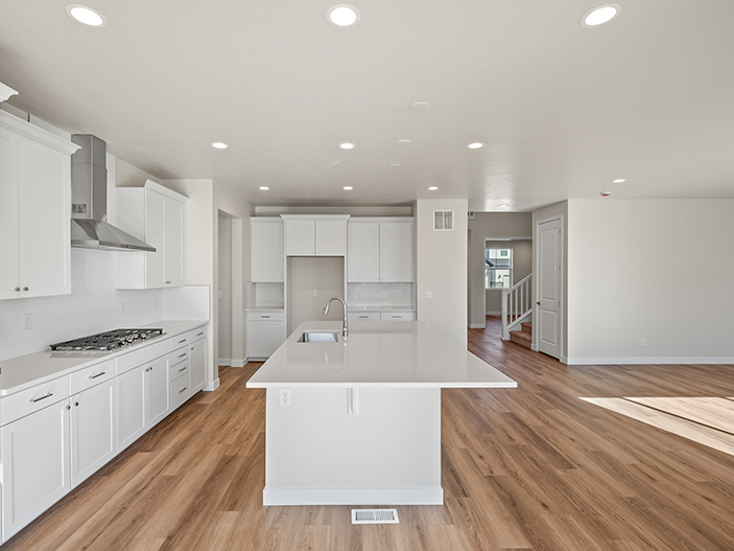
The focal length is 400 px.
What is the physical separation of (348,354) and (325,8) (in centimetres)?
190

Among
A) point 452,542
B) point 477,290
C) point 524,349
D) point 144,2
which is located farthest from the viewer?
point 477,290

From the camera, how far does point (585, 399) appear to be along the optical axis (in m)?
4.57

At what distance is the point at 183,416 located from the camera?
385cm

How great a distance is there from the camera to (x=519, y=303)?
9.61 meters

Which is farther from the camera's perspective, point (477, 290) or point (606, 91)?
point (477, 290)

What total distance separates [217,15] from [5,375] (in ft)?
7.36

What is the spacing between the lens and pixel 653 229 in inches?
250

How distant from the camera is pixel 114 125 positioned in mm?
2949

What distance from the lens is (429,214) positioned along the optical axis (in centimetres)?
603

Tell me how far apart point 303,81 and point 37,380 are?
7.32ft

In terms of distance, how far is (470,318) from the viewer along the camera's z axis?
34.2 feet

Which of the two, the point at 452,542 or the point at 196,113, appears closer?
the point at 452,542

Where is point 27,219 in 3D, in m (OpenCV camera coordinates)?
(-2.09, -0.35, 2.36)

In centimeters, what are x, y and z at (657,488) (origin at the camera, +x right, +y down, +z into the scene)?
(190, 140, 272)

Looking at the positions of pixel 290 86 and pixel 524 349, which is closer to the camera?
pixel 290 86

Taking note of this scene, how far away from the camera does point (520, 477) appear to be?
9.30 ft

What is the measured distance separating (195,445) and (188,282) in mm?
2097

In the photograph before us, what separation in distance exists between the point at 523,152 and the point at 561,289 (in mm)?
3482

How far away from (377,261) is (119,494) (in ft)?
14.9

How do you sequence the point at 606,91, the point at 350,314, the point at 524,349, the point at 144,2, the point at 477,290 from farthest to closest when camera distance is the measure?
the point at 477,290 → the point at 524,349 → the point at 350,314 → the point at 606,91 → the point at 144,2

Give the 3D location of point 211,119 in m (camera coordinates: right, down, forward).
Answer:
(-1.13, -1.13, 2.85)

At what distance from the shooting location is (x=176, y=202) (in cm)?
443
